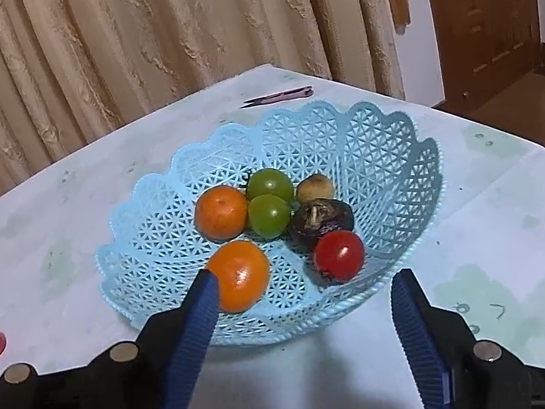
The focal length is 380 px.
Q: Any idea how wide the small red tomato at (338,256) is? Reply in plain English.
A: The physical width of the small red tomato at (338,256) comes out to 1.1 inches.
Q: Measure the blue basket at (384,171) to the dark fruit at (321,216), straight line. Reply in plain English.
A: The 3D distance between the blue basket at (384,171) and the dark fruit at (321,216) comes to 2.3 inches.
